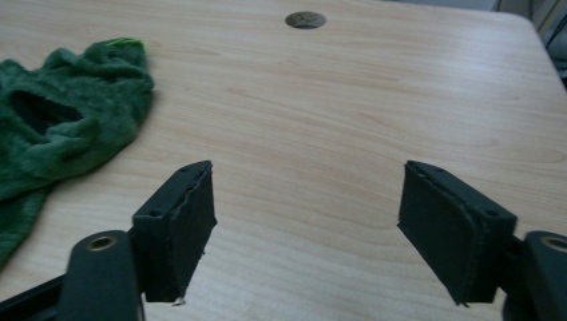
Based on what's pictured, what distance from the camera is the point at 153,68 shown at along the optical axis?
0.284 m

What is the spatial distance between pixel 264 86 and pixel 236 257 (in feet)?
0.514

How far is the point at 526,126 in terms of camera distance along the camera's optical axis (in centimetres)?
21.7

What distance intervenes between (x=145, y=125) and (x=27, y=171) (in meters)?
0.080

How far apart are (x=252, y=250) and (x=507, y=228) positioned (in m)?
0.119

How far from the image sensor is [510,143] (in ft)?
0.674

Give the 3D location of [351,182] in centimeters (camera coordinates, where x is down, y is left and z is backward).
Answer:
(1.4, -4.3, -18.6)

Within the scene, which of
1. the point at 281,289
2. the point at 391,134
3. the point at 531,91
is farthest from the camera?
the point at 531,91

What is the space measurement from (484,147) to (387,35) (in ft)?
0.570

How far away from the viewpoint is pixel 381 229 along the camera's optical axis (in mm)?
164

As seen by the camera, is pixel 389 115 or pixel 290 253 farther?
pixel 389 115

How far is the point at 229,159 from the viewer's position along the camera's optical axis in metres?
0.202

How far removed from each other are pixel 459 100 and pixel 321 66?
123 millimetres

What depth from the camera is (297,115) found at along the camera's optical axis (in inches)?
9.08

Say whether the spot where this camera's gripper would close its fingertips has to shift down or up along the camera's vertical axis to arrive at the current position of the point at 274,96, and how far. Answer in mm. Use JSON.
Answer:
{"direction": "up", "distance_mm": 60}

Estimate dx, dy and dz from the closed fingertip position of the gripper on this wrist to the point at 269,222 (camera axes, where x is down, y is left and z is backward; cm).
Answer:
(3.0, 1.7, -5.6)

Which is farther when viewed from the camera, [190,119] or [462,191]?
[190,119]

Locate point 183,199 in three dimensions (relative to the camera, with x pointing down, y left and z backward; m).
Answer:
(0.010, 0.025, -0.074)

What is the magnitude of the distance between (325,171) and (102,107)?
0.167 metres

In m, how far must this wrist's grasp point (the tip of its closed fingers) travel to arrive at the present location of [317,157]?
0.090

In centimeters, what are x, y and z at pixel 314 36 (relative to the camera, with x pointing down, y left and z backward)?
(-13.5, -3.5, -31.8)

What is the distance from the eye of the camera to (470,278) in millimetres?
69

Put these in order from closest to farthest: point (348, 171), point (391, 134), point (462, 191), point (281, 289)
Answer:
point (462, 191) → point (281, 289) → point (348, 171) → point (391, 134)

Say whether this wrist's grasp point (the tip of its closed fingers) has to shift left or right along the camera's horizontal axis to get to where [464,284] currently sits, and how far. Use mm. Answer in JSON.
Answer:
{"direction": "right", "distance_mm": 35}

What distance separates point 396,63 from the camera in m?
0.279

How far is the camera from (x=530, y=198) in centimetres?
17.5

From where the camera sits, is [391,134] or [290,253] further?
[391,134]
